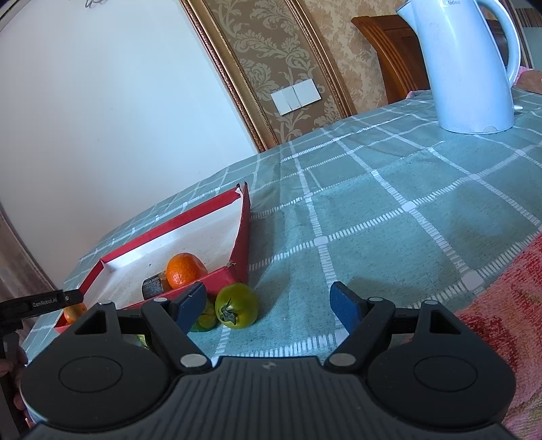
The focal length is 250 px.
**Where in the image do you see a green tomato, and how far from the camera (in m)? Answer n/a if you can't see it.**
(237,305), 0.166m

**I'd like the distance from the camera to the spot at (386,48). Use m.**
0.757

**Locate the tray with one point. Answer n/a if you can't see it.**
(168,223)

